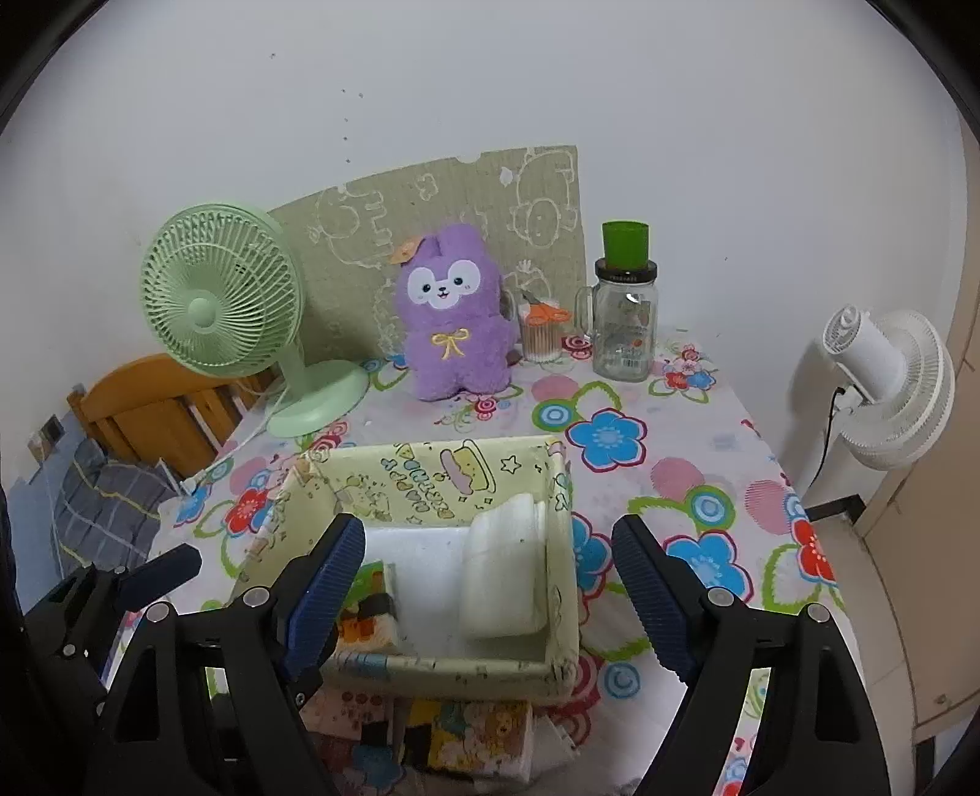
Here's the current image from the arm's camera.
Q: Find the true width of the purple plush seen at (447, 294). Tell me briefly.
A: The real width of the purple plush seen at (447, 294) is roughly 12 cm.
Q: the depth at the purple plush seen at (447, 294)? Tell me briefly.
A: Looking through the camera, the purple plush seen at (447, 294) is about 43 cm away.
